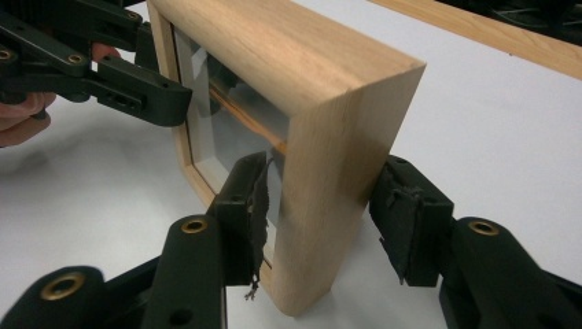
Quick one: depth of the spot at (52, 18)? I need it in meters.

About 0.158 meters.

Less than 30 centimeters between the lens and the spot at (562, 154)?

yes

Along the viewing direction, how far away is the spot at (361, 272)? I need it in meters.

Depth: 0.157 meters.

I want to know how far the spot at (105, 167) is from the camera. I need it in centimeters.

The depth is 22.0 centimeters.

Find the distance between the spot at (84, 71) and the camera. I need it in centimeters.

Somewhere near 12.6 centimeters.

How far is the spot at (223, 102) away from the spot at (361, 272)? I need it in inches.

Roughly 4.4 inches.

